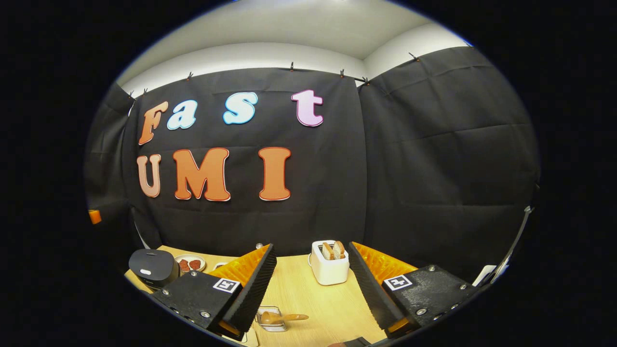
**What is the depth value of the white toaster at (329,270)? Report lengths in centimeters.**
44.5 centimeters

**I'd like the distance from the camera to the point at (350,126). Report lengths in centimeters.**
86.7 centimeters

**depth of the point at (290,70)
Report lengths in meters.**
0.767 meters

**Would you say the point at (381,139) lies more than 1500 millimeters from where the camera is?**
Nope

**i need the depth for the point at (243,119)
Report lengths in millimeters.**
708 millimeters

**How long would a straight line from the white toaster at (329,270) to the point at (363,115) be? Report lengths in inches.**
39.1 inches

